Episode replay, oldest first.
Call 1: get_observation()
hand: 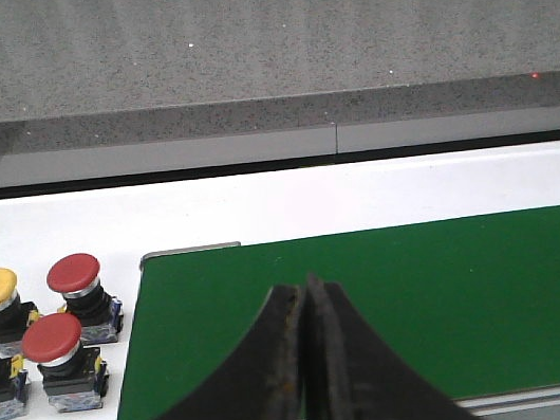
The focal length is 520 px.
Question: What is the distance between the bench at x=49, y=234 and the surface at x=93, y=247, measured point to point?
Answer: about 5.7 cm

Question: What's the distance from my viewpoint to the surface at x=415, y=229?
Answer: about 40.9 cm

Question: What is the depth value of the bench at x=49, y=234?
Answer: about 54.9 cm

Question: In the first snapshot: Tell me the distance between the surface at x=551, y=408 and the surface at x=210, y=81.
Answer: about 43.6 cm

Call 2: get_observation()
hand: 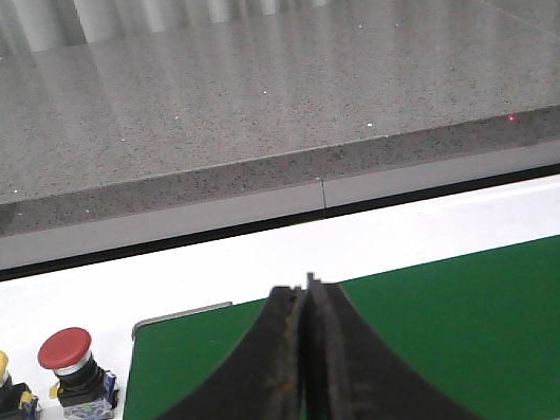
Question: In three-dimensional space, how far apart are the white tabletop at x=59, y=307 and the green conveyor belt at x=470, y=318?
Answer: about 41.0 cm

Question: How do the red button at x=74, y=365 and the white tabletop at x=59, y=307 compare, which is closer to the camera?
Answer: the red button

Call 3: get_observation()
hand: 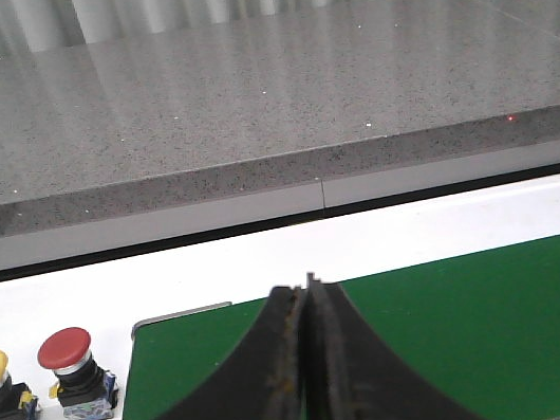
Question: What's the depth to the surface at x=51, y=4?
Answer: about 102.3 cm

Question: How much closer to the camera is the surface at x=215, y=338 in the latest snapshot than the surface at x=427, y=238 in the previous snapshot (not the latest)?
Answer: 16.0 cm

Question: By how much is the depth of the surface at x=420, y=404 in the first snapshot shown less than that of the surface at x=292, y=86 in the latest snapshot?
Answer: 64.3 cm

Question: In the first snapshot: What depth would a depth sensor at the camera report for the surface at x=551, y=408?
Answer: about 31.4 cm

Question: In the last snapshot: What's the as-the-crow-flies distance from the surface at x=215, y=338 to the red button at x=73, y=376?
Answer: about 11.1 cm

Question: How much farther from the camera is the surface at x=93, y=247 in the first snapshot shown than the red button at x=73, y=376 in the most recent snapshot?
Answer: 12.7 cm

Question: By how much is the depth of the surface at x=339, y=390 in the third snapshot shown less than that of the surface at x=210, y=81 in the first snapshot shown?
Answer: 49.5 cm

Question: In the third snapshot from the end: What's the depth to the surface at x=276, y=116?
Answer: about 55.0 cm

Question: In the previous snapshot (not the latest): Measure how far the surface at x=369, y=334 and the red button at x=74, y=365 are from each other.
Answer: about 35.8 cm

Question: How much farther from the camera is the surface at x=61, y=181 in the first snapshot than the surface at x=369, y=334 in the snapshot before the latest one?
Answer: 51.3 cm

